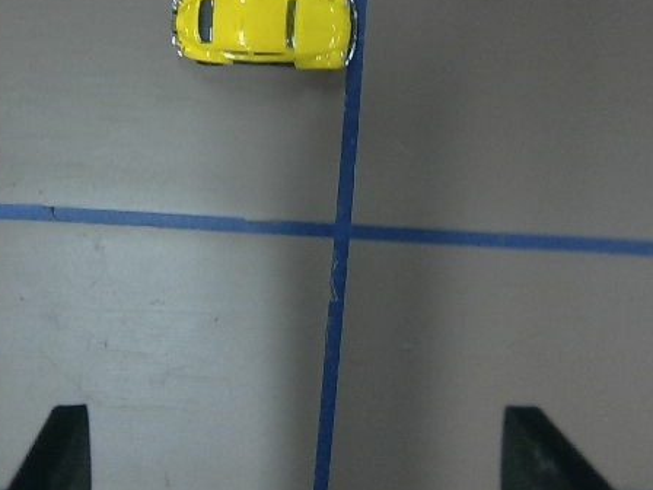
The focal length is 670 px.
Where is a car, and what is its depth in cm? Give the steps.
Location: (226, 24)
Edge pixels: (173, 22), (355, 30)
Size in pixels = √((355 - 173)² + (30 - 22)²) = 182 px
Physical size ≈ 11.0 cm
Depth = focal length · physical size / size in pixels = 670 · 11.0 / 182 = 40.5 cm
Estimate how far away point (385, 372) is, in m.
0.446
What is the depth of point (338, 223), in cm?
43.6
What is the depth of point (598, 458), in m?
0.451
